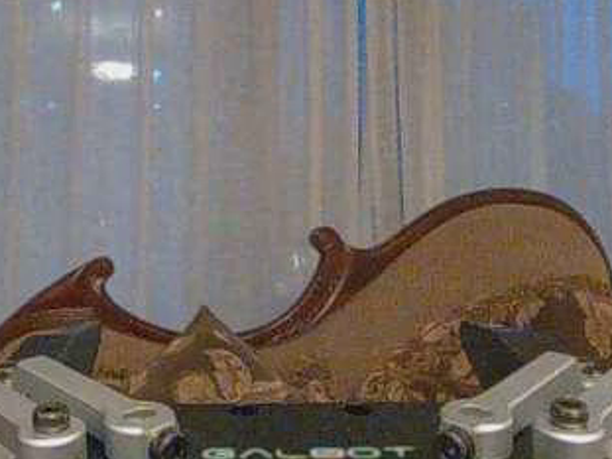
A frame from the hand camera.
Estimate how far from the lens pixel (18, 162) is. Answer: 2.40 m
For this image, determine the depth of pixel (10, 302). Answer: 2.40 m
Distance of pixel (473, 52) relative to pixel (10, 302)? Answer: 1.81 m
I'm trying to tell which is farther from the camera, pixel (250, 337) or pixel (292, 223). Answer: pixel (292, 223)
Give the 3D distance separating pixel (494, 62) and pixel (18, 162). Answer: 1.70 m
Distance, pixel (250, 337) to pixel (292, 223)? Answer: 0.75 m
